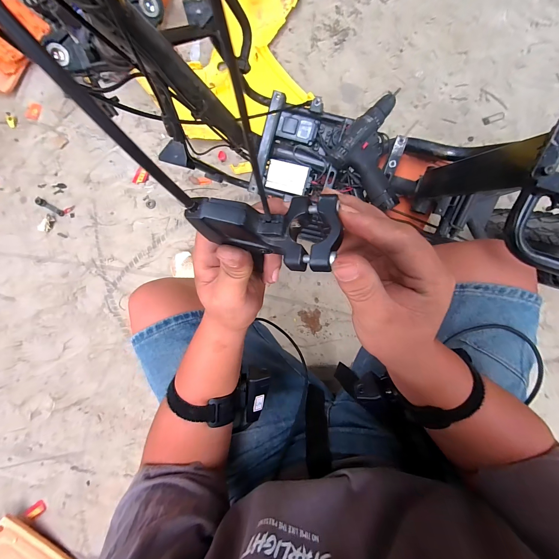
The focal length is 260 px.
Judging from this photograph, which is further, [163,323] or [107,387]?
[107,387]

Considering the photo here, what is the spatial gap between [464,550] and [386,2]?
152.0 centimetres

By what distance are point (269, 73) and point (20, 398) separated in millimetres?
1454

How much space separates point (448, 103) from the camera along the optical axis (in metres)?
0.927

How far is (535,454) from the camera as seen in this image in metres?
0.254

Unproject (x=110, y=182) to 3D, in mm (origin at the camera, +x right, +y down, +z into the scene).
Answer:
(-680, -391, 1039)

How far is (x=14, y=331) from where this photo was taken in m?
0.981

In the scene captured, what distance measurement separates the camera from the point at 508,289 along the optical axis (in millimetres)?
341

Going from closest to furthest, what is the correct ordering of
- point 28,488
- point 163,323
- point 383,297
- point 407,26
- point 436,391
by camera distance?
1. point 383,297
2. point 436,391
3. point 163,323
4. point 28,488
5. point 407,26

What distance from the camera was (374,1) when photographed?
99.4cm

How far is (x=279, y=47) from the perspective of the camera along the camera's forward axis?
998mm

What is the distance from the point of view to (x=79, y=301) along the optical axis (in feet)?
3.198

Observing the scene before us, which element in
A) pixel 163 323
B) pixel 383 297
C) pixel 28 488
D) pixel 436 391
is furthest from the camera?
pixel 28 488

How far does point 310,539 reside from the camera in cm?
21.9

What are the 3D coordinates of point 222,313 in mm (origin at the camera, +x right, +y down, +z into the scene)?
(-49, 29, 222)

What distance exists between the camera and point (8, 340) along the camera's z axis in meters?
0.977

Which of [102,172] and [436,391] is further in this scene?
[102,172]

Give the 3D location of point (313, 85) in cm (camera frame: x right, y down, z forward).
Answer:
(12.9, -73.1, 97.6)

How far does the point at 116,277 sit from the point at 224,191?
51.6cm

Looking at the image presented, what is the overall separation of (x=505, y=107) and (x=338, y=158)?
0.798 m

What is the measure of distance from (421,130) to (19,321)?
1645 mm

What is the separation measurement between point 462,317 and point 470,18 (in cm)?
124.7

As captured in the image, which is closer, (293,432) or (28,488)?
(293,432)
